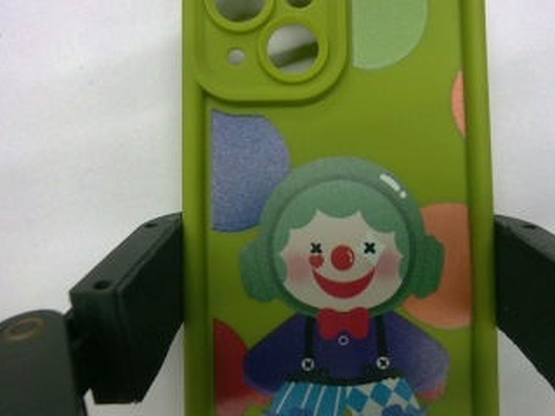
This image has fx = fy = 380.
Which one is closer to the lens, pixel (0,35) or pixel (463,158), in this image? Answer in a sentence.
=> That's pixel (463,158).
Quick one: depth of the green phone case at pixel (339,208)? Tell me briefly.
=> Depth: 3.2 in.
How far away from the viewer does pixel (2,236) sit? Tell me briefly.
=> 4.1 in, roughly.
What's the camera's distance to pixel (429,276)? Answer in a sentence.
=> It's roughly 3.1 in from the lens.
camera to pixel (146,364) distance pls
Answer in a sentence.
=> I'd estimate 2.6 in.
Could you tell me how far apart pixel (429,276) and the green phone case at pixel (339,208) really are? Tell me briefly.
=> 1.0 in
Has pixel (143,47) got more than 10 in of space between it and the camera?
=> No
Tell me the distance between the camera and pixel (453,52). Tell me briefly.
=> Close to 3.2 in.
